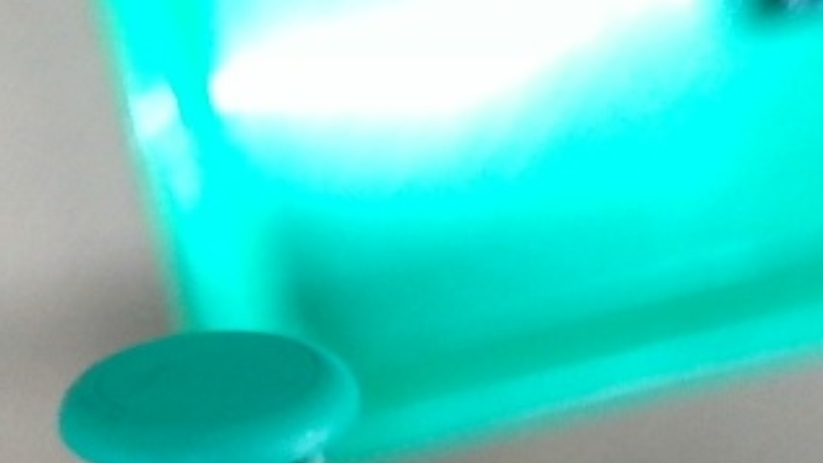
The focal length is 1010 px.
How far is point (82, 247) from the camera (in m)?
0.265
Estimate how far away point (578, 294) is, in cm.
25.9
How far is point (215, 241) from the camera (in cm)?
24.5
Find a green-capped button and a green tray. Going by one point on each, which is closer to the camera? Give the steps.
Green-capped button: at (212, 414), depth ~ 13.4 cm
Green tray: at (479, 126), depth ~ 25.8 cm
Depths: 13.4 < 25.8
Answer: green-capped button
